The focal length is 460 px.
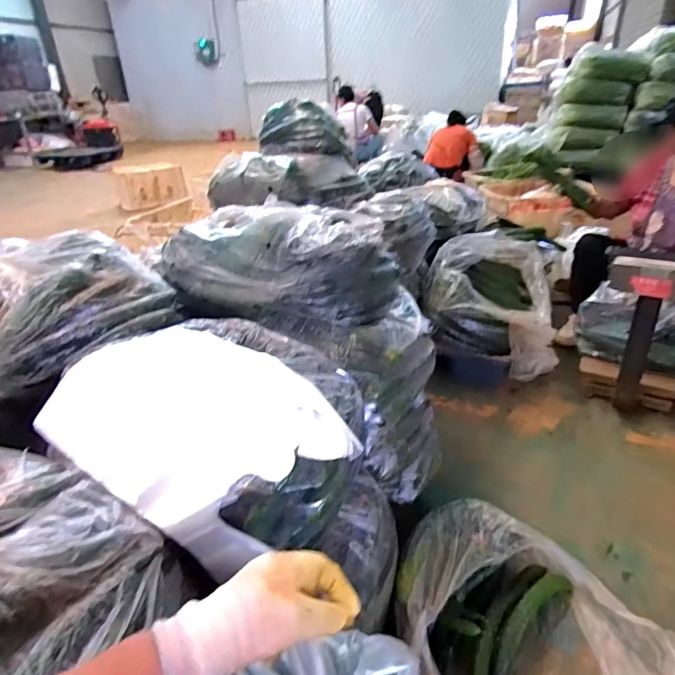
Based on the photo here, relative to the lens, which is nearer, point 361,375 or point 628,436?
point 361,375

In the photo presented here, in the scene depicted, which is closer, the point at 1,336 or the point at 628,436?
the point at 1,336

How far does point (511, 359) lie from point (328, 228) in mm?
873

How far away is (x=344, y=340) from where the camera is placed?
93.7 cm

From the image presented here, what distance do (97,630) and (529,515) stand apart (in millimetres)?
1104

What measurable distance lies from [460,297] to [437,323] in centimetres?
11.6

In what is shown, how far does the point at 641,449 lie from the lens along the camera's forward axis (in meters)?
1.337

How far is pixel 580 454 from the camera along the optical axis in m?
1.316

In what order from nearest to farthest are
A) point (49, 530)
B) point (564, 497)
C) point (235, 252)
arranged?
1. point (49, 530)
2. point (235, 252)
3. point (564, 497)

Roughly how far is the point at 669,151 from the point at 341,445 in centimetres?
172.2

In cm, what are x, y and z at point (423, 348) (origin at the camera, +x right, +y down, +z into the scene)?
(19.4, 2.5, 103.7)

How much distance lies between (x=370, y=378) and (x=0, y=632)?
2.085 ft

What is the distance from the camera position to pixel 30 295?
0.827m

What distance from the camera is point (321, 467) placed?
0.643 m

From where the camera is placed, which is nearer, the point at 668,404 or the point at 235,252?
the point at 235,252

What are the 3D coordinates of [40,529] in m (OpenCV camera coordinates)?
(-0.321, 0.207, 0.498)

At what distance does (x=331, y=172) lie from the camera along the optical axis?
5.410ft

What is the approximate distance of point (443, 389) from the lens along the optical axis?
1604mm

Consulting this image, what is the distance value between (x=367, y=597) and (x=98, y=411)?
1.683ft

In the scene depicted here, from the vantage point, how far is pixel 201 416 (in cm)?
68.5

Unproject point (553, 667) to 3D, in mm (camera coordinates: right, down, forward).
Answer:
(397, 609, 849)

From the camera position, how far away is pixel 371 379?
89.7 cm

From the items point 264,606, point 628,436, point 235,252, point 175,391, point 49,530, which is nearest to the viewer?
point 264,606
